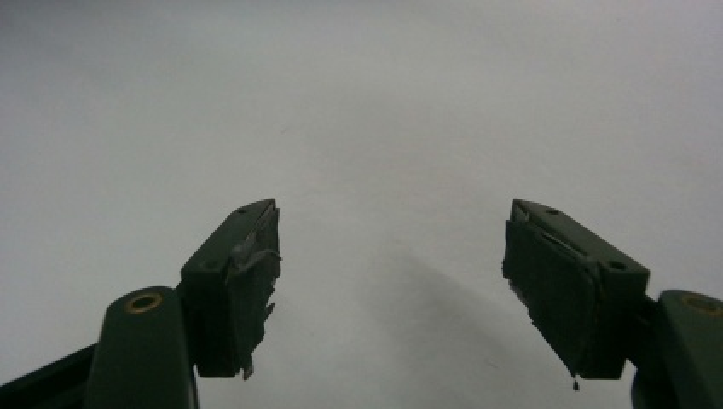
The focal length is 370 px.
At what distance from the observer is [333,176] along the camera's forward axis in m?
0.160

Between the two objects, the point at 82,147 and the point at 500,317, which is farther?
the point at 82,147

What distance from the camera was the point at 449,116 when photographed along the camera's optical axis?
0.568 feet

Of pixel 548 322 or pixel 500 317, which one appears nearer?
pixel 548 322

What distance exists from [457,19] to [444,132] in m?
0.080

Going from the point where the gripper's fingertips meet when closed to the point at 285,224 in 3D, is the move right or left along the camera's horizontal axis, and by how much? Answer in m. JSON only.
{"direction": "left", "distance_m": 0.039}

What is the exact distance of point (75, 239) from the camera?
0.149 metres

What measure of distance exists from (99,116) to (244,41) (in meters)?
0.082

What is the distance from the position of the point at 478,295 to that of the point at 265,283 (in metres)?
0.082

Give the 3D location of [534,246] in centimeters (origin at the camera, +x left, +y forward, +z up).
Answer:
(-4.0, 8.4, -0.9)

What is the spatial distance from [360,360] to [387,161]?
8.2 centimetres

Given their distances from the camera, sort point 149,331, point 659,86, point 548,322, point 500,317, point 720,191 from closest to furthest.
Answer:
point 149,331, point 548,322, point 500,317, point 720,191, point 659,86

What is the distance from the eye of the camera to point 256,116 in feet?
0.577

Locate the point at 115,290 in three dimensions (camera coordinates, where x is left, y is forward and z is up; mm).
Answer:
(93, 139, -32)

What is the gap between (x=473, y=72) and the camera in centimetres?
18.6

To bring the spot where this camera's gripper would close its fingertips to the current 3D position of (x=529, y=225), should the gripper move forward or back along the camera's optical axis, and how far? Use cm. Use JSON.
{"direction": "back", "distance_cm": 2.6}

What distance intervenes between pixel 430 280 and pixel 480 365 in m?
0.033

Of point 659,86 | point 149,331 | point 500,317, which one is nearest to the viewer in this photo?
point 149,331

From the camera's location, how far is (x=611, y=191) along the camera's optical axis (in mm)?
153

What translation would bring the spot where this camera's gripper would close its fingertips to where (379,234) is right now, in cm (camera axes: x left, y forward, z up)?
(0.1, 3.4, -0.3)

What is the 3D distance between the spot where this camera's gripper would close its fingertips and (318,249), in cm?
4.2

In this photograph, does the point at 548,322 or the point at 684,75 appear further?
the point at 684,75

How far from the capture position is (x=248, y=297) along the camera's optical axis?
0.249 ft

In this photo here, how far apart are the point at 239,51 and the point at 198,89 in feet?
0.103

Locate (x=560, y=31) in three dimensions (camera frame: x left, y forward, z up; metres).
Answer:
(-0.108, 0.198, 0.094)

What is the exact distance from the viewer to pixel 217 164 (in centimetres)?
16.4

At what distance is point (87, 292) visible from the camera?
0.139 m
